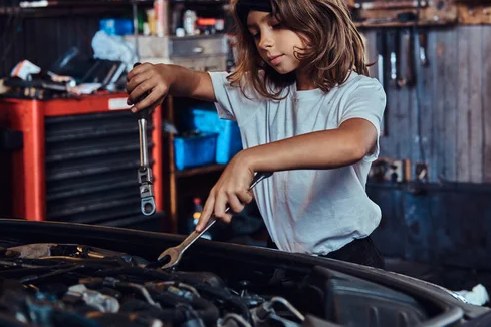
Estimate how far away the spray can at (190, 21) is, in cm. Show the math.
Edges: (189, 9), (190, 35)
Actual span across the view ~ 15.7 cm
Apparent span = sqrt((190 - 189)**2 + (35 - 9)**2) = 26 px
Focal length ~ 810 px
Distance = focal length * actual span / apparent span = 810 * 15.7 / 26 = 489.1 cm
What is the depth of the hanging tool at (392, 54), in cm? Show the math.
Edges: (392, 29), (391, 87)
Actual span across the view ~ 34.6 cm
Apparent span = sqrt((392 - 391)**2 + (87 - 29)**2) = 58 px
Distance = focal length * actual span / apparent span = 810 * 34.6 / 58 = 483.2 cm
